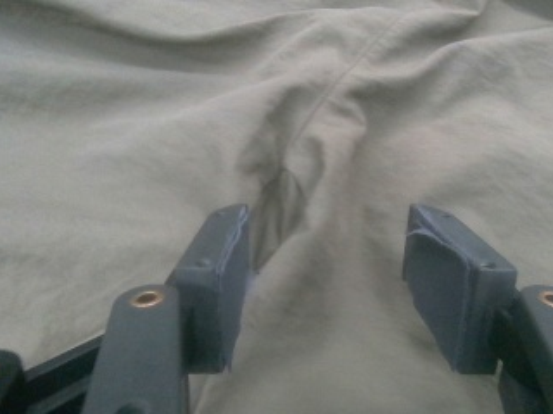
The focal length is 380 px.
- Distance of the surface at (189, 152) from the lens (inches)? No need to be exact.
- roughly 7 in
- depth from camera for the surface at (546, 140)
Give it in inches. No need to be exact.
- roughly 7 in
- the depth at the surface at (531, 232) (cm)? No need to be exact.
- roughly 15 cm
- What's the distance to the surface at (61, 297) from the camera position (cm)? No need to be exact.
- roughly 15 cm
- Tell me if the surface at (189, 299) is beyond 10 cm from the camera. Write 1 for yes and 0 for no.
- 0
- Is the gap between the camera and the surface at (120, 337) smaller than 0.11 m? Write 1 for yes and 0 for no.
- 1
